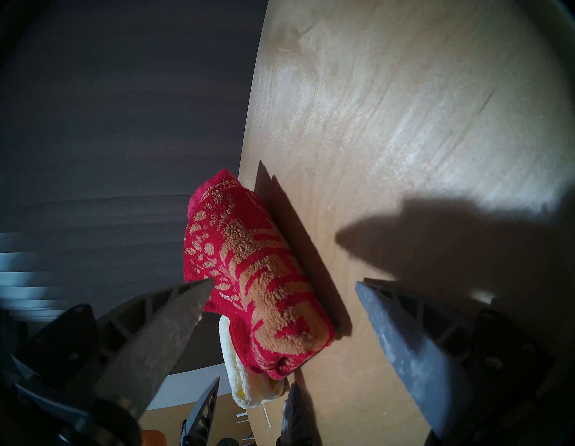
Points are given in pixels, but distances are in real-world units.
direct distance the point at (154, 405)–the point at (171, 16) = 194.1cm.
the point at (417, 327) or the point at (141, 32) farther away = The point at (141, 32).
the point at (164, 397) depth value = 117.9cm.
